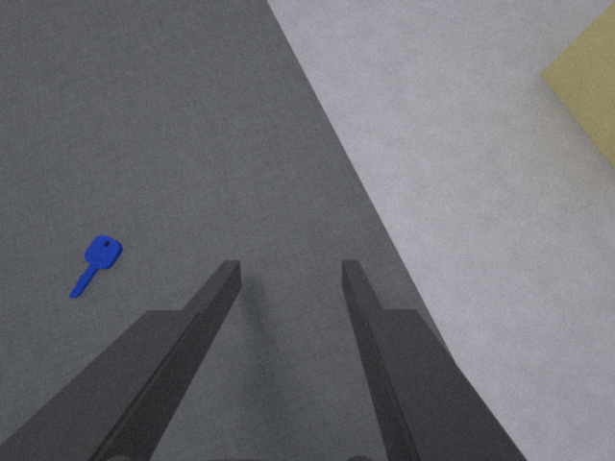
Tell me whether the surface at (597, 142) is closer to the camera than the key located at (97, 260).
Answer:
no
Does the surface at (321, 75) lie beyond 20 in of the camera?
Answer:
yes
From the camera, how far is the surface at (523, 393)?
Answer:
about 69.6 cm
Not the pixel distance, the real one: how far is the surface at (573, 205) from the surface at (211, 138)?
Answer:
about 108.1 cm
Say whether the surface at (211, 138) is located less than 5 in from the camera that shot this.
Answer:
no
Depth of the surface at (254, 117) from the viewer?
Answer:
about 19.5 cm
